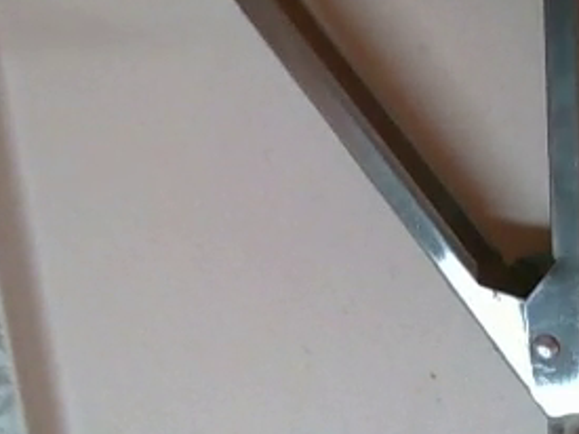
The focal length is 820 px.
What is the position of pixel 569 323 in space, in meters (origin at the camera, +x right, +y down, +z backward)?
(0.059, 0.022, -0.171)

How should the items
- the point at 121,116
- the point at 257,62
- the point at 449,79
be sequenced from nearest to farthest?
the point at 449,79 → the point at 257,62 → the point at 121,116

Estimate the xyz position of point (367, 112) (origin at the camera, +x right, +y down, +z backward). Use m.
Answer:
(0.018, -0.025, -0.192)

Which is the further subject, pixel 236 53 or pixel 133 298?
pixel 133 298

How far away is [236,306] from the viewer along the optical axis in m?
0.233

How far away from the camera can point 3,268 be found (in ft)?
0.913

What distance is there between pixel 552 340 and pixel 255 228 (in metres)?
0.087

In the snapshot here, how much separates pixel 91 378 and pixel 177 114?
0.091 m

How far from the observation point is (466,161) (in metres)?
0.194

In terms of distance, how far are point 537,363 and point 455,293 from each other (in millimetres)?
23

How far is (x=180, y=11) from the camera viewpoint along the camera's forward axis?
0.752ft

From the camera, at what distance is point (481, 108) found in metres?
0.191

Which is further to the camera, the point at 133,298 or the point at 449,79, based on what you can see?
the point at 133,298

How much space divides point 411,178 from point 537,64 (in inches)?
1.52

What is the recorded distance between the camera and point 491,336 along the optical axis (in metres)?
0.181

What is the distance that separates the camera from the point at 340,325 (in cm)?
21.8

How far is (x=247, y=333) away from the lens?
233 mm

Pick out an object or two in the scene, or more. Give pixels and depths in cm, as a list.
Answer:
- tray (234, 367): 23.6 cm
